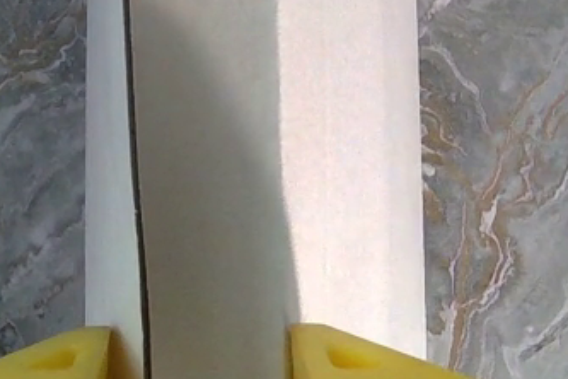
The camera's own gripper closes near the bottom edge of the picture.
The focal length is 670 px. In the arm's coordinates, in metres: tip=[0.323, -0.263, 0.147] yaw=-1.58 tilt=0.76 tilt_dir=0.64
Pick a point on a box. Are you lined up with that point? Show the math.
Box: at (268, 45)
Spot straight below the gripper: (200, 365)
Gap right in the image ≈ 0.014 m
Gap up in the image ≈ 0.043 m
Image right, in the arm's axes = (cos(yaw), sin(yaw)) = (cos(-1.58), sin(-1.58)) = (-0.009, -1.000)
Image up, in the arm's axes = (-sin(yaw), cos(yaw)) = (1.000, -0.009)
Move = gap right × image right + gap up × image up = 0.014 × (-0.009, -1.000) + 0.043 × (1.000, -0.009) = (0.043, -0.014) m
Goal = tip + move = (0.323, -0.263) + (0.043, -0.014) = (0.366, -0.277) m
Distance to move = √(0.043² + (-0.014)²) = 0.045 m
Lined up (within 0.02 m)? 0.045 ≥ 0.02, so no
